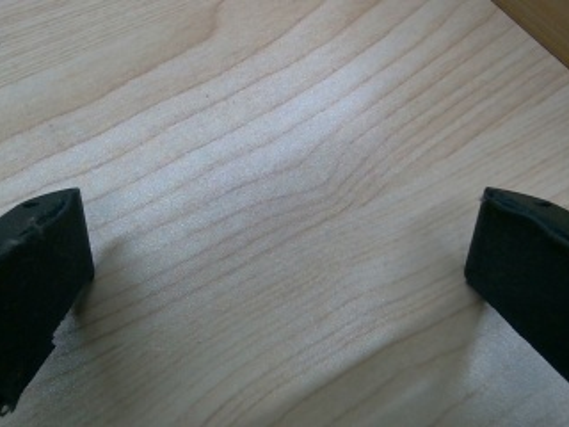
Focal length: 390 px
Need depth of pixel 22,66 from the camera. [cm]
Depth: 10.9 centimetres.

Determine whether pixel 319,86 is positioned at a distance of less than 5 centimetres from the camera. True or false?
False

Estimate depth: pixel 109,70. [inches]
Looks like 4.4 inches.

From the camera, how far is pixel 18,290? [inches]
Roughly 2.3 inches.

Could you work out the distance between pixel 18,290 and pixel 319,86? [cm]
My estimate is 9.3 centimetres.

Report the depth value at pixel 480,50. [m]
Pixel 480,50 sits about 0.126 metres away.

